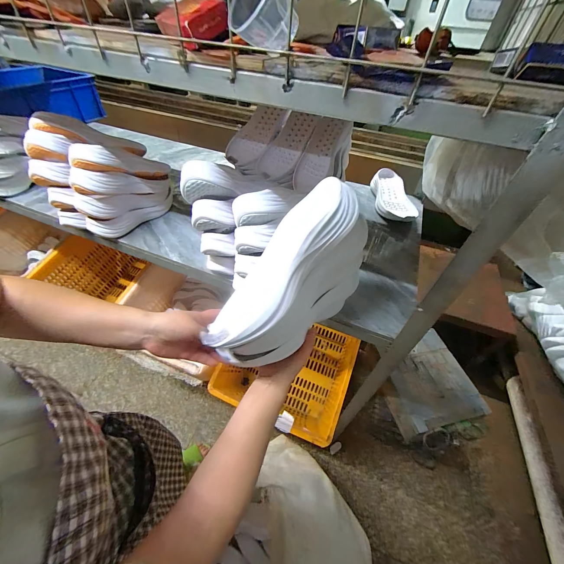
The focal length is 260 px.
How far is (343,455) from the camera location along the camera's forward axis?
1.175 meters

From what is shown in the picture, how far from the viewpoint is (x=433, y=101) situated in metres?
0.254

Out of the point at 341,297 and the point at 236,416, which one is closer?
the point at 236,416

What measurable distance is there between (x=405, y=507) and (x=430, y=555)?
14.7 cm

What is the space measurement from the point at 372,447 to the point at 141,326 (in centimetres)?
125.7

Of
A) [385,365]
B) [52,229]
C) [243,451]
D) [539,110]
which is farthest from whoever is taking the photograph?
[52,229]

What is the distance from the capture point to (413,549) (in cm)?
98.6

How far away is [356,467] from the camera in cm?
114.4

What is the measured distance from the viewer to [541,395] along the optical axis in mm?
1218

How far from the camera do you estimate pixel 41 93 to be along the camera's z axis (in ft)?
3.829

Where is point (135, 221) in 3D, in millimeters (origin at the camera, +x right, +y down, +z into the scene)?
(-402, -166, 704)

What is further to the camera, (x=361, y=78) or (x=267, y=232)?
(x=267, y=232)

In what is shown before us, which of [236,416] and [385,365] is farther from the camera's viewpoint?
[385,365]

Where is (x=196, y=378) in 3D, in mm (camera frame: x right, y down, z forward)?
(-328, 372, 989)

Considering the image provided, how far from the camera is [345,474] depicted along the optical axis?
1125 millimetres

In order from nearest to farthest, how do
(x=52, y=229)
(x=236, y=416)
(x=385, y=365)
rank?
(x=236, y=416), (x=385, y=365), (x=52, y=229)

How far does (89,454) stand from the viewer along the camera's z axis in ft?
0.801

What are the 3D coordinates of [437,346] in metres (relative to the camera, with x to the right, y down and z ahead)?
(0.692, 0.288, 1.139)

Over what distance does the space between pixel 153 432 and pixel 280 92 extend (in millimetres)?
728

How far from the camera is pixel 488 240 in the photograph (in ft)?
1.006

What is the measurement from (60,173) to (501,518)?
1.936 m

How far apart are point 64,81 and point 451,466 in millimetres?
2515

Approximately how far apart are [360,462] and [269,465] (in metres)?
0.500
